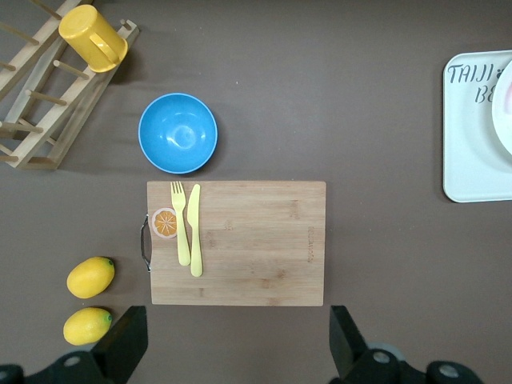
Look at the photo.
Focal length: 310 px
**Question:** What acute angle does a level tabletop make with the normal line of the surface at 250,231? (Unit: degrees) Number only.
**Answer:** 89

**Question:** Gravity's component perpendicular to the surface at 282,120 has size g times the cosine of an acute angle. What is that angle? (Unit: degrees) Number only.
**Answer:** 0

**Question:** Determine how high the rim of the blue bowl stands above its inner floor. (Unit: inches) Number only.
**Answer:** 1.4

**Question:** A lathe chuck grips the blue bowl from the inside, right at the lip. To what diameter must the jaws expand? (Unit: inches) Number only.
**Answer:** 4.9

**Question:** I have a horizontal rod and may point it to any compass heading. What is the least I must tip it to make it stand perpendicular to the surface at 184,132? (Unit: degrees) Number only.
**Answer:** 85

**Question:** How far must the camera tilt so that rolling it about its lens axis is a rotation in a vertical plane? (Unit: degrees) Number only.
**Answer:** 85

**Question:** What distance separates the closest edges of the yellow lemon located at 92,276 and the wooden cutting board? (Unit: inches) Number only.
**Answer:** 2.5

